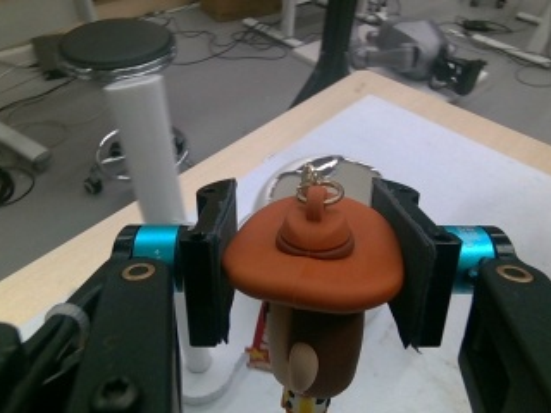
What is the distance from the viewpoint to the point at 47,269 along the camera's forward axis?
14.90 inches

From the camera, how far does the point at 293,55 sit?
2.194 metres

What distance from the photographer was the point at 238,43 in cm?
225.7

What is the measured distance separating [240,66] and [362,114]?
1628 millimetres

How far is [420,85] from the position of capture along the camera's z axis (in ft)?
6.416

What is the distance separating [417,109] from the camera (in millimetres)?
655

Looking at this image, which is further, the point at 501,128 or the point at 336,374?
the point at 501,128

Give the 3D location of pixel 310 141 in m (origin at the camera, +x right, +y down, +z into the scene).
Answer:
(0.051, -0.094, 0.544)

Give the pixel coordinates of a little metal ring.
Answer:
[319, 191]

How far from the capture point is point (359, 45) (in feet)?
6.962

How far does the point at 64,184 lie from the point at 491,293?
1.527m

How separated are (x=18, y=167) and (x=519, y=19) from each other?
336.7 centimetres

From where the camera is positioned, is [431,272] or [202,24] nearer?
[431,272]

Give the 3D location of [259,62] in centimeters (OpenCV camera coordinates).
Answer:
(-9.3, -81.5, 211.3)

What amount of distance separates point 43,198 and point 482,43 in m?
2.642

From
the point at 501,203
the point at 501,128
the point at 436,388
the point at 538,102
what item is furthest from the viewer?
the point at 538,102

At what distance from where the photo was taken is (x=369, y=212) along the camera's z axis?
10.0 centimetres

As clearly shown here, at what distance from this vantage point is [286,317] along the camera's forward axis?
0.085 metres
